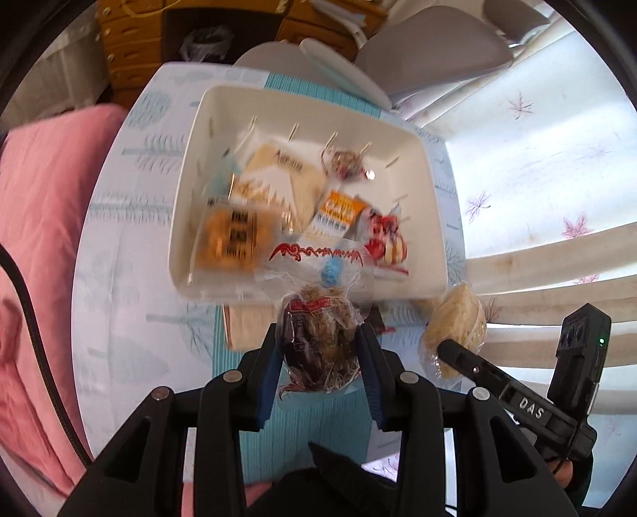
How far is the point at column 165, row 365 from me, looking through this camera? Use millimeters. Roughly 226 millimeters from the viewpoint.
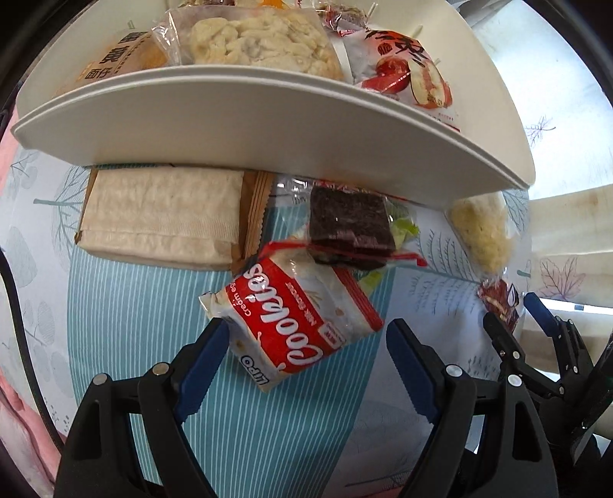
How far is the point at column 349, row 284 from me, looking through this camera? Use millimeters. Roughly 108 millimeters from the viewpoint.
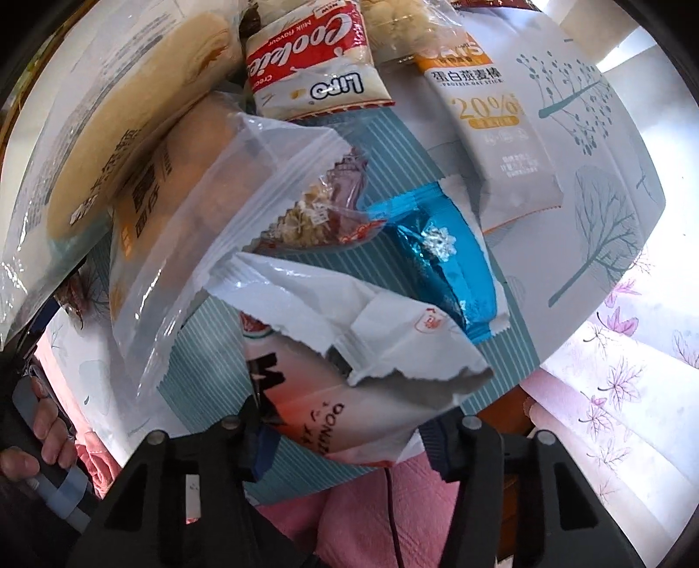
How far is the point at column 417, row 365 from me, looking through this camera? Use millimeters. Roughly 78 millimeters from the viewpoint.
